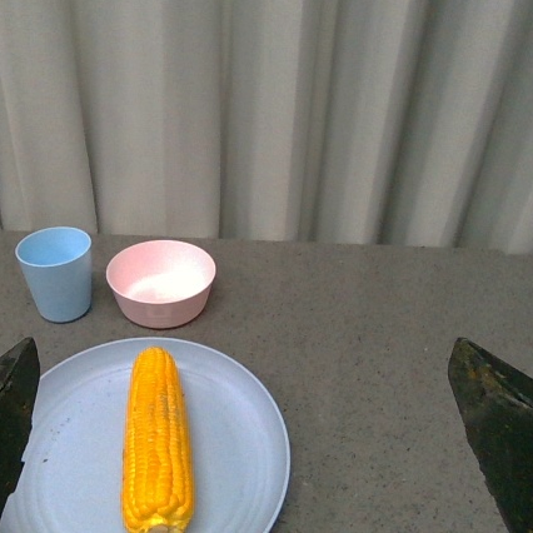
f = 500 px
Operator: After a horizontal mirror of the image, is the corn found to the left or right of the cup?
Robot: left
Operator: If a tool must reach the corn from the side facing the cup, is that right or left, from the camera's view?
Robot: left
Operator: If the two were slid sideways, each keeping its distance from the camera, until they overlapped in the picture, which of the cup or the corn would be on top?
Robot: the corn
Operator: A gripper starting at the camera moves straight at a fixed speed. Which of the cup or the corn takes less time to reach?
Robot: the corn
